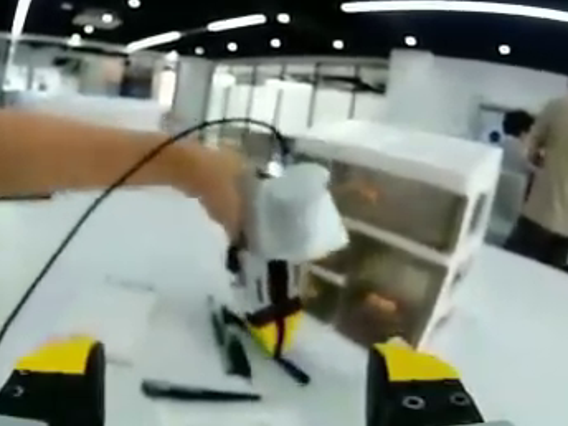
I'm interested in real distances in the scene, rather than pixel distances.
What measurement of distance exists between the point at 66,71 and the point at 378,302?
5.523 m

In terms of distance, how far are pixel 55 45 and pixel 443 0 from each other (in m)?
5.262

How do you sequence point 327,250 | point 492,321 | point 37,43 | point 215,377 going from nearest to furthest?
point 327,250 → point 215,377 → point 492,321 → point 37,43

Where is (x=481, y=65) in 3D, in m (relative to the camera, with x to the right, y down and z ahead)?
(2.892, -2.010, 4.119)

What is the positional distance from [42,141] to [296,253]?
0.239 m

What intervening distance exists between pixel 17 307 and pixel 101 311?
0.101m

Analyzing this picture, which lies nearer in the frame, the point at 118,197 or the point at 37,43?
the point at 118,197

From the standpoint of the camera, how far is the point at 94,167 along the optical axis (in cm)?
27.8

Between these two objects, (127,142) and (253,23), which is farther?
(253,23)

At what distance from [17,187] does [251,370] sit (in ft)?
0.924

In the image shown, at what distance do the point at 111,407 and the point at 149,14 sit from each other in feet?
17.840

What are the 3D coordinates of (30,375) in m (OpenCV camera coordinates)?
(-0.068, 0.048, 0.071)

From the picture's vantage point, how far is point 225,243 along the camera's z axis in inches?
25.07

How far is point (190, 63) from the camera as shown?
14.975ft

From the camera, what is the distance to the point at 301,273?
349 millimetres

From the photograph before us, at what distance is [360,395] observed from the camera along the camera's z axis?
304mm

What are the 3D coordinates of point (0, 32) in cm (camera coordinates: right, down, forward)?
(-449.2, -286.3, 368.5)

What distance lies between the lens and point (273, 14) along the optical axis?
13.922 ft

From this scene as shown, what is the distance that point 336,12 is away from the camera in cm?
399.9

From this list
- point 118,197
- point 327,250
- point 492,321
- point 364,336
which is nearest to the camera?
point 327,250

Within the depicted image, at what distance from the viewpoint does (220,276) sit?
1.659 ft

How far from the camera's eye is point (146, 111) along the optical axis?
798 millimetres

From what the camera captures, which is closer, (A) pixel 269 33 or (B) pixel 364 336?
(B) pixel 364 336
